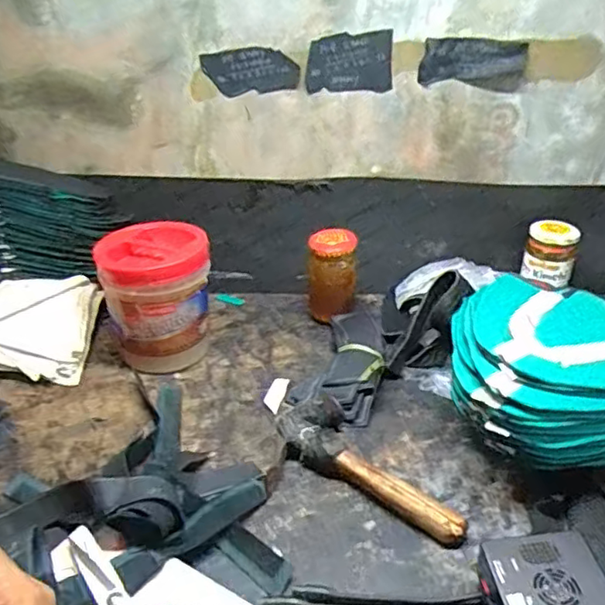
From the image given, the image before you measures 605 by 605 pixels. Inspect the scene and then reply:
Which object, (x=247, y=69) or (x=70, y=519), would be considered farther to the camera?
(x=247, y=69)

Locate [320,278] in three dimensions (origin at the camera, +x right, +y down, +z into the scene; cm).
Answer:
(2.2, -3.0, 73.8)

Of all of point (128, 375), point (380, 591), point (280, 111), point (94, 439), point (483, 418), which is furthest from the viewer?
point (280, 111)

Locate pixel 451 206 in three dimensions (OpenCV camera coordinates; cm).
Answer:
(20.3, -13.0, 82.0)

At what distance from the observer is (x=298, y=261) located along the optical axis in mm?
862

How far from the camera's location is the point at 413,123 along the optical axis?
0.77m

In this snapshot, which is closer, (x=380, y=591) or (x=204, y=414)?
(x=380, y=591)

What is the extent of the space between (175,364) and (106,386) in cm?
8.0

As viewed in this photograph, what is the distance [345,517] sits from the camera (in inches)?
20.69

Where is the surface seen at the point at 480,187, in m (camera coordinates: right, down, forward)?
(0.236, -0.153, 0.800)

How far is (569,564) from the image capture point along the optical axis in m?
0.43

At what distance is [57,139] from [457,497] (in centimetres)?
64.7

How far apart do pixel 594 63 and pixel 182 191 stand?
0.54 meters

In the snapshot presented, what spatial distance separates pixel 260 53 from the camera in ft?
2.37

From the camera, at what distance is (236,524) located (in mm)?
500

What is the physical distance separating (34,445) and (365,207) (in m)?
0.50

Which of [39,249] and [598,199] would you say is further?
[598,199]

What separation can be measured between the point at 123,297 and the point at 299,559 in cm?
31.4

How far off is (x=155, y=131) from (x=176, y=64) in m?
0.09

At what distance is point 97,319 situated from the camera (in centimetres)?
73.2

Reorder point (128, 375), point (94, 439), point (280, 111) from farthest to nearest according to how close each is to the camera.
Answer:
point (280, 111)
point (128, 375)
point (94, 439)

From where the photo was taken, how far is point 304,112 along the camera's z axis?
764mm

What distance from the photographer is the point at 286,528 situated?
1.688ft
